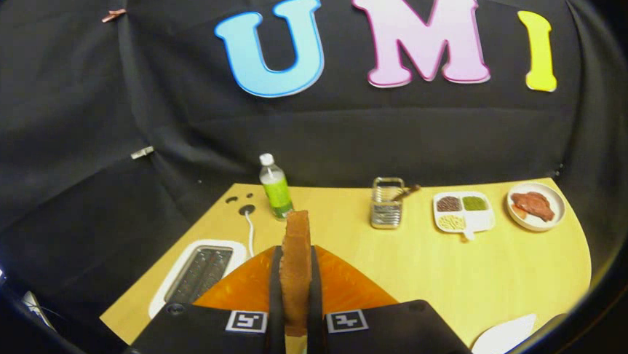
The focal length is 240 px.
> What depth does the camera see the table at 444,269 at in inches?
15.4
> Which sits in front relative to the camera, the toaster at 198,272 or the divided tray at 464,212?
toaster
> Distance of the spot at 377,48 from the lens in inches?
19.7
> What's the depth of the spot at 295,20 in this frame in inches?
19.4
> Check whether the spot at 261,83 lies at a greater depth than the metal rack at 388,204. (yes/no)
yes
